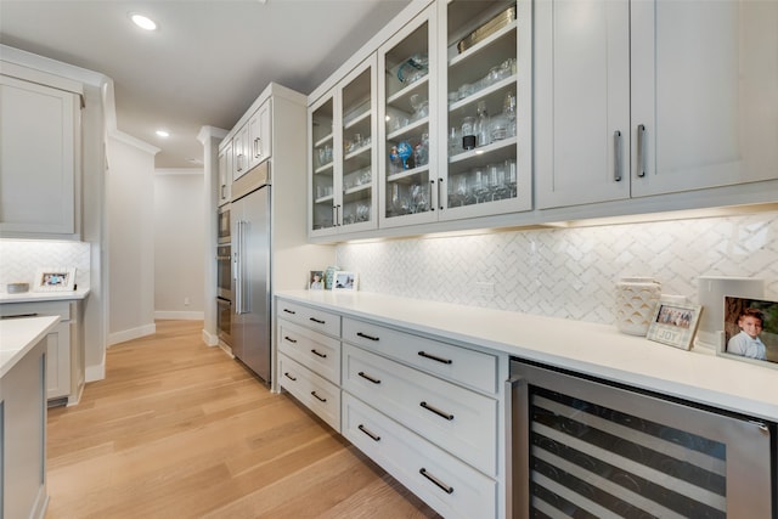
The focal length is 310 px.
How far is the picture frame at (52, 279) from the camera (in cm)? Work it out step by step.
Opposite edges: (34, 280), (75, 280)
Actual span: about 37.8 cm
Span in pixels = 75 - 34 = 41 px
Distance = focal length * actual span / span in pixels = 310 * 37.8 / 41 = 285.8 cm
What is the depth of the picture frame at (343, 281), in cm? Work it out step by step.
Opposite edges: (332, 280), (357, 280)
Actual span: about 22.8 cm
Span in pixels = 357 - 332 = 25 px
Distance = focal length * actual span / span in pixels = 310 * 22.8 / 25 = 282.7 cm
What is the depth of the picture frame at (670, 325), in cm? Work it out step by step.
Opposite edges: (652, 317), (697, 329)
Actual span: about 15.5 cm
Span in pixels = sqrt((697 - 652)^2 + (329 - 317)^2) = 47 px
Distance = focal length * actual span / span in pixels = 310 * 15.5 / 47 = 102.2 cm
